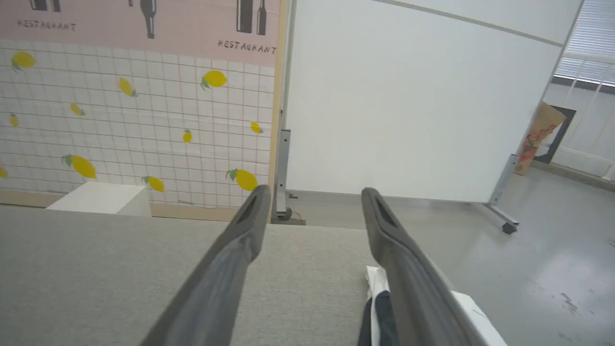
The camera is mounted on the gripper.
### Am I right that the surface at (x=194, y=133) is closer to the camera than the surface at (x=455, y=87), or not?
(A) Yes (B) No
A

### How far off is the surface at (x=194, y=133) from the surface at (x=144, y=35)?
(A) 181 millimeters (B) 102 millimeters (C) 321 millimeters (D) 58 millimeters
C

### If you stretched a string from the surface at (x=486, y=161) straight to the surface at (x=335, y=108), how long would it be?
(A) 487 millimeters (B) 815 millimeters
B

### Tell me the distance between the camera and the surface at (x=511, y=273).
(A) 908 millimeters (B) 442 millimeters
A

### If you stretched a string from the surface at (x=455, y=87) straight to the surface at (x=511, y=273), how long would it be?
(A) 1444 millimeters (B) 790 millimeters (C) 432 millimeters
B

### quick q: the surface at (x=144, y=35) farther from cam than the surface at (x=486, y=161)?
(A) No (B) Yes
A

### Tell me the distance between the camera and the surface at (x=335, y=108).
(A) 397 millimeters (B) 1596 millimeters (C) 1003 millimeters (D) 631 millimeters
C

